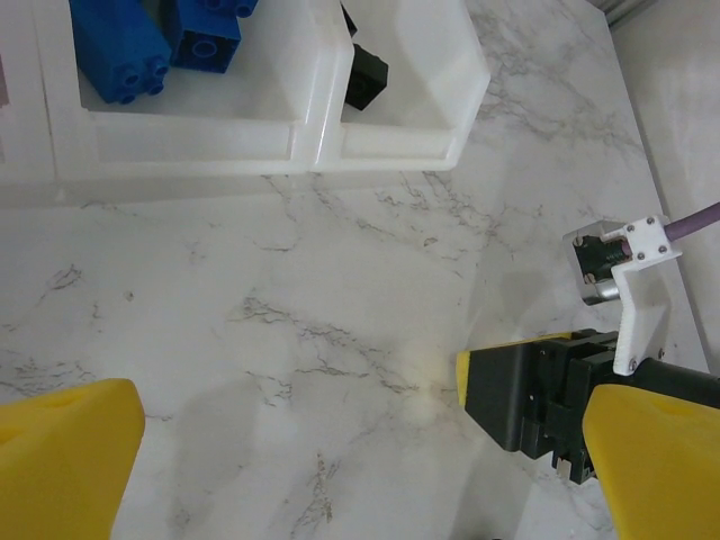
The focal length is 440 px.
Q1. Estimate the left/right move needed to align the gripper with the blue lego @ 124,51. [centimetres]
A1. left 11.3

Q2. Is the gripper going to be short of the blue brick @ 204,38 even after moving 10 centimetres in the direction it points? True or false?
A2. True

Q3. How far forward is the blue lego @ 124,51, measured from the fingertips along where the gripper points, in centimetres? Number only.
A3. 15.7

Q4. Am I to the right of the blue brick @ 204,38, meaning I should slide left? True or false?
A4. True

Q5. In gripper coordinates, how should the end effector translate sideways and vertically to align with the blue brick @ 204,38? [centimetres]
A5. left 8.8 and up 6.4

